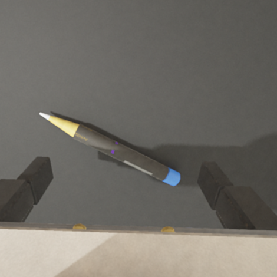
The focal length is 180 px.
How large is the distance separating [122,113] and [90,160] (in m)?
0.056

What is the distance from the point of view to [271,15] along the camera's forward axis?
12.4 cm

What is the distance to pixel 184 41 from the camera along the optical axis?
0.128 metres

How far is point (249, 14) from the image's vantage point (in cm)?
12.3

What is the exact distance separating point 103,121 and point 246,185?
6.07 inches

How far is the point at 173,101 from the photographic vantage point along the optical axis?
14.6 centimetres

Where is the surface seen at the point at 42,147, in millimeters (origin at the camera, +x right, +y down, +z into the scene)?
(-91, 9, 160)

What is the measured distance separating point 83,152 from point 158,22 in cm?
12.2

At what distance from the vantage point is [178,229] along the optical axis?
74 mm

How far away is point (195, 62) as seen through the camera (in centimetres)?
13.4

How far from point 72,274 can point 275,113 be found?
0.177 meters

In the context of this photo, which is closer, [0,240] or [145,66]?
[0,240]

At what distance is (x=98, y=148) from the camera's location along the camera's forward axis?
0.483ft

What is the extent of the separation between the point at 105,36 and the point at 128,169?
115mm

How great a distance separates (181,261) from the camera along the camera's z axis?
0.054 metres

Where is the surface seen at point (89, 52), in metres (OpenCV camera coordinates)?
(-0.036, -0.064, 0.128)

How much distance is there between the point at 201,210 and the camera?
0.647ft

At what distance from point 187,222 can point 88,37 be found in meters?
0.208

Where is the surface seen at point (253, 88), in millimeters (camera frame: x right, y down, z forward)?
(89, -39, 144)
